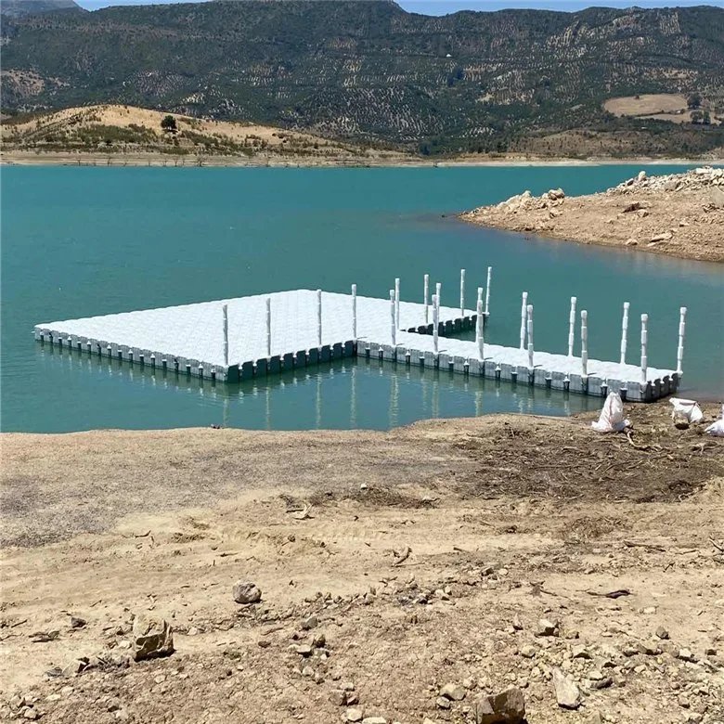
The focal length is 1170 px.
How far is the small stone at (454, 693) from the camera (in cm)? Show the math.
Endpoints: (440, 689), (465, 694)
Real size ≈ 16.4 cm
Size in the image = sqrt((465 - 440)^2 + (694 - 689)^2) = 25 px
Distance = focal length * real size / size in the image = 1170 * 16.4 / 25 = 767.5 cm
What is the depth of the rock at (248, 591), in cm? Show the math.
Endpoints: (232, 593), (261, 593)
Real size ≈ 23.0 cm
Size in the image = 261 - 232 = 29 px
Distance = focal length * real size / size in the image = 1170 * 23.0 / 29 = 927.9 cm
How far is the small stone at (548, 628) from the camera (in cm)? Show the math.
Endpoints: (536, 629), (558, 629)
Real size ≈ 15.9 cm
Size in the image = 558 - 536 = 22 px
Distance = focal length * real size / size in the image = 1170 * 15.9 / 22 = 845.6 cm
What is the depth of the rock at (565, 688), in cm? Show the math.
Endpoints: (558, 668), (567, 709)
Real size ≈ 26.5 cm
Size in the image = sqrt((567 - 558)^2 + (709 - 668)^2) = 42 px
Distance = focal length * real size / size in the image = 1170 * 26.5 / 42 = 738.2 cm
